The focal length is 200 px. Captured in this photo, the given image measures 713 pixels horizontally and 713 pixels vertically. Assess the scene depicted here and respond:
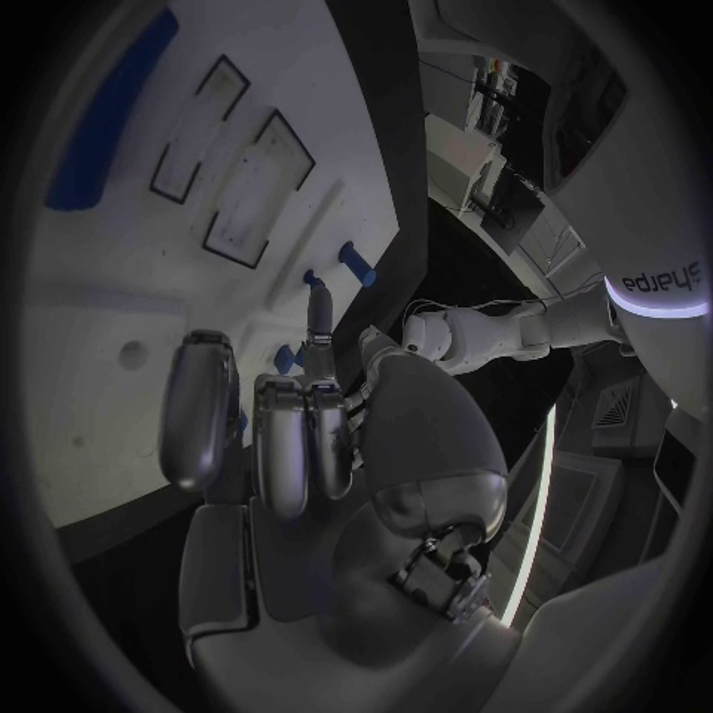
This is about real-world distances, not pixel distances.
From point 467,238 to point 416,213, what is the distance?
49.05 inches

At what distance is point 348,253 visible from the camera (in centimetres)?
19.3

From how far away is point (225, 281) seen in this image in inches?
4.74

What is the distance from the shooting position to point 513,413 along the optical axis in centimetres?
110.0

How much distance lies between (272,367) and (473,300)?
1317 millimetres

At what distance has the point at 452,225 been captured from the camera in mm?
1228

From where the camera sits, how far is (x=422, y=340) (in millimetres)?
334

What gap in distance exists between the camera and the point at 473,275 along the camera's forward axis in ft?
3.852

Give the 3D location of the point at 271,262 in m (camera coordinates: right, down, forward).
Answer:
(-0.064, -0.060, 0.145)

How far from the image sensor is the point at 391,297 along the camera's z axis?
0.471 meters

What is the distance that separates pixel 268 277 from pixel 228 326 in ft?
0.152

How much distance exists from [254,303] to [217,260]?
51mm

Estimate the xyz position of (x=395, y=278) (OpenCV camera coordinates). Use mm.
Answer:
(94, -133, 411)

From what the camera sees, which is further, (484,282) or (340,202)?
(484,282)

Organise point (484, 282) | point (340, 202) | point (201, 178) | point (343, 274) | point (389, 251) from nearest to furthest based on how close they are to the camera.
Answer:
point (201, 178), point (340, 202), point (343, 274), point (389, 251), point (484, 282)

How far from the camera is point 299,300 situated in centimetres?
19.5

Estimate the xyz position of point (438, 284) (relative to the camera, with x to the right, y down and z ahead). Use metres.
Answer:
(0.574, -0.379, 1.219)

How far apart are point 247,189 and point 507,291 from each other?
60.50 inches

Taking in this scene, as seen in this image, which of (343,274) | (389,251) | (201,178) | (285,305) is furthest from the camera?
(389,251)

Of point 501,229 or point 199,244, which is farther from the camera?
point 501,229

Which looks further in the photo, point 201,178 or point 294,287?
point 294,287

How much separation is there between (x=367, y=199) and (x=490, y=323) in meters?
0.372

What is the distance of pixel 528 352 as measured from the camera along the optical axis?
1.253 feet
